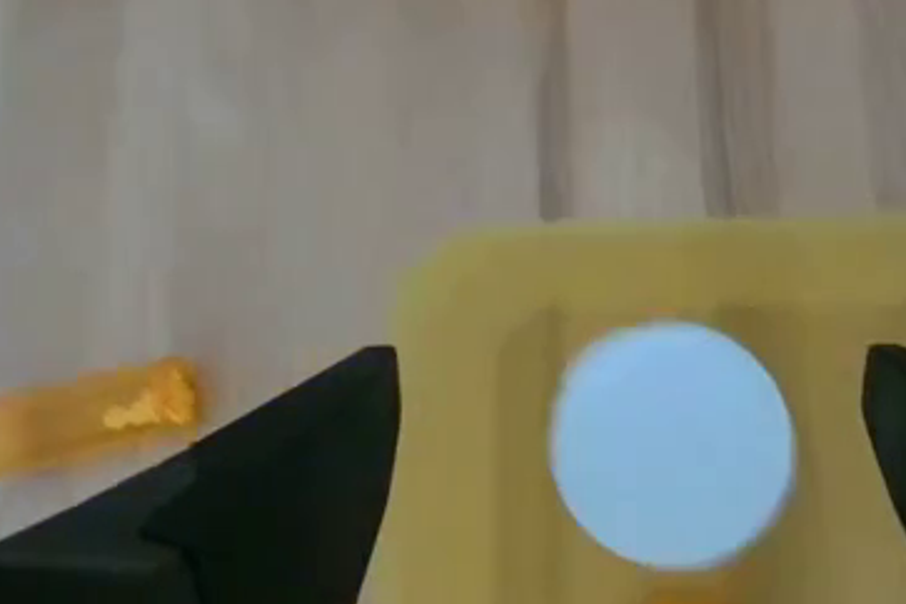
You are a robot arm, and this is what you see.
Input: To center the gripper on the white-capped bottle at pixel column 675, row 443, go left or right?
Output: Right.
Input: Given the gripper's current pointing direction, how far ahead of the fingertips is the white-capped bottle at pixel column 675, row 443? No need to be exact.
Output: 3 cm.
